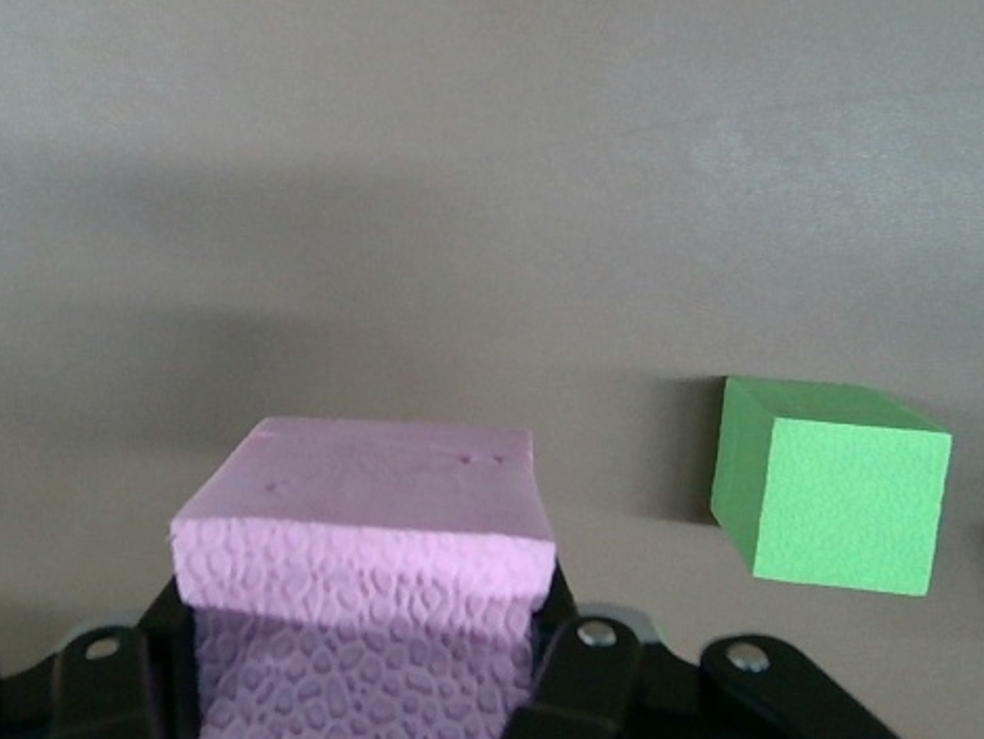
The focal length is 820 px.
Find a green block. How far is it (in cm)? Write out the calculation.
Location: (829, 483)
Edge pixels: (713, 470), (942, 499)
Size in the image = √((942 − 713)² + (499 − 470)²) = 231 px
True size ≈ 8.3 cm
Distance = focal length × true size / size in the image = 820 × 8.3 / 231 = 29.5 cm
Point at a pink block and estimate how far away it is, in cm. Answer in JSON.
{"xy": [368, 561], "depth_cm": 12.1}
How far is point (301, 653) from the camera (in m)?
0.122
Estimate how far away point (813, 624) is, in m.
0.349
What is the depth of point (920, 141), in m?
0.325
